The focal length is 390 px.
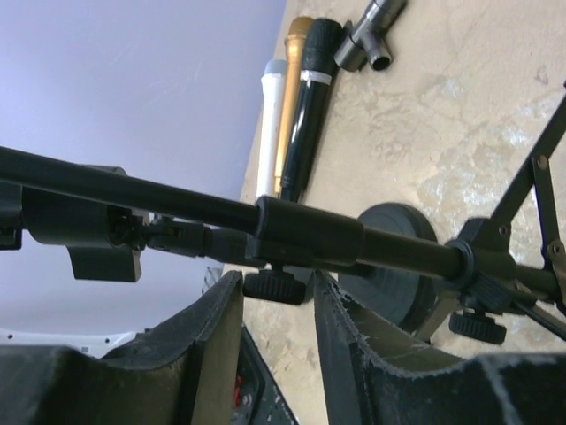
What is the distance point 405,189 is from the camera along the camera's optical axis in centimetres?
31.2

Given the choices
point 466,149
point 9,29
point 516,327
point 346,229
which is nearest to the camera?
point 346,229

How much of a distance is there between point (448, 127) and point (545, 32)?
7.8 cm

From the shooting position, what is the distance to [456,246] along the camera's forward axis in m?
0.164

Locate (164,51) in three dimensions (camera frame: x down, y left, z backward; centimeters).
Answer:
(-29.6, 22.0, -70.7)

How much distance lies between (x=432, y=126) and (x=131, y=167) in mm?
597

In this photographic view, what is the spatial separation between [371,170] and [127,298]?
0.631m

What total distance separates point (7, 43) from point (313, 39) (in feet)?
1.727

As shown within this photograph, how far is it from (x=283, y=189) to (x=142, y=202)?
0.370 meters

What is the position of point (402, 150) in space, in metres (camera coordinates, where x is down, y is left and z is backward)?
(-0.052, -0.101, -0.324)

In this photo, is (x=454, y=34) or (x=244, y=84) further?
(x=244, y=84)

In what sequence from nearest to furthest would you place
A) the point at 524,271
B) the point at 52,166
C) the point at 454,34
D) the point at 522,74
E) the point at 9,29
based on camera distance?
the point at 52,166 < the point at 524,271 < the point at 522,74 < the point at 454,34 < the point at 9,29

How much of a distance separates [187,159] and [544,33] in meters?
0.640

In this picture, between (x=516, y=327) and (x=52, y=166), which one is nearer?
(x=52, y=166)

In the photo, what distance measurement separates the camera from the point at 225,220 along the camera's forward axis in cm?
12.7

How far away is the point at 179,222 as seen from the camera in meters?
0.247

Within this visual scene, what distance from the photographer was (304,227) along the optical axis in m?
0.128

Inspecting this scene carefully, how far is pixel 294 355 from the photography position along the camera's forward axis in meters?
0.433

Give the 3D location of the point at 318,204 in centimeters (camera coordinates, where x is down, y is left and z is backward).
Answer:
(-0.9, -4.1, -44.5)

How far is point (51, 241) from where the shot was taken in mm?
197

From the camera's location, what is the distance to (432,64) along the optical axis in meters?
0.308

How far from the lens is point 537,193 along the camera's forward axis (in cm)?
17.7

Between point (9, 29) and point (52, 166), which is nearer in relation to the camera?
point (52, 166)
